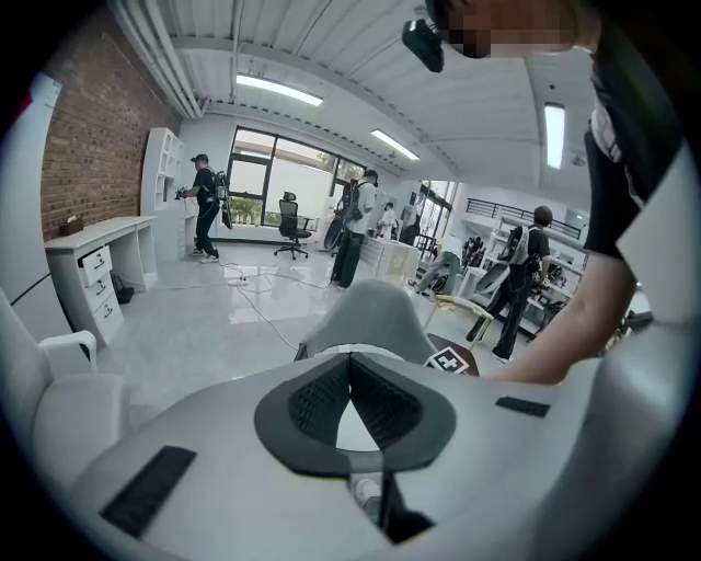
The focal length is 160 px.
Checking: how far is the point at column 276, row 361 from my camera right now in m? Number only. 1.04
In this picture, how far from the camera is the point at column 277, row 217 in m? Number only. 3.57
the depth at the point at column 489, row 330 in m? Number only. 2.10
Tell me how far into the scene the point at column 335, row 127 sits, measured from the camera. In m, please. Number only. 2.75
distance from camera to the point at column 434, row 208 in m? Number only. 4.81
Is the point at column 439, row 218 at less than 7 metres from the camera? yes
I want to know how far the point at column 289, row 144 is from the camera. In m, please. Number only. 3.00
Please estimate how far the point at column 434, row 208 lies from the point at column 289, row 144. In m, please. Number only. 4.55
